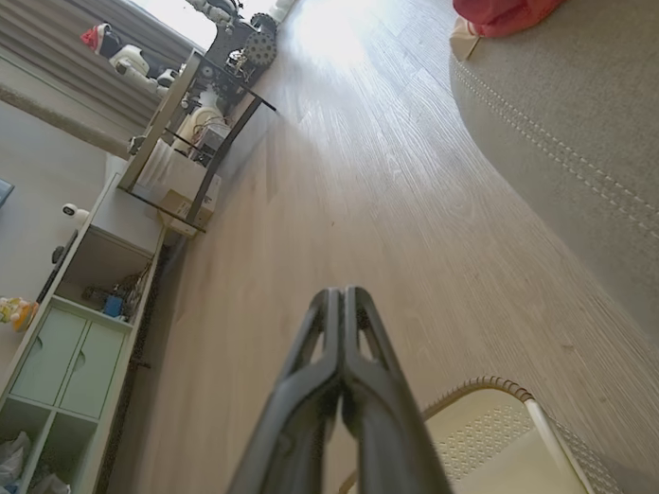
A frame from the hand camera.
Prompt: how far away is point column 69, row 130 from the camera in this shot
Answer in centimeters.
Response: 281.7

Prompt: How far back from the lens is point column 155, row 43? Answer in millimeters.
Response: 3548

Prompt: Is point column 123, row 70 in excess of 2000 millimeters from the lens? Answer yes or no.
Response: Yes.

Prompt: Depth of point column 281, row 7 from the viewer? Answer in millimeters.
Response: 3505

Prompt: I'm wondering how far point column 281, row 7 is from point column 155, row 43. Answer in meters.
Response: 1.002

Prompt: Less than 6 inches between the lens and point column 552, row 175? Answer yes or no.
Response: No.

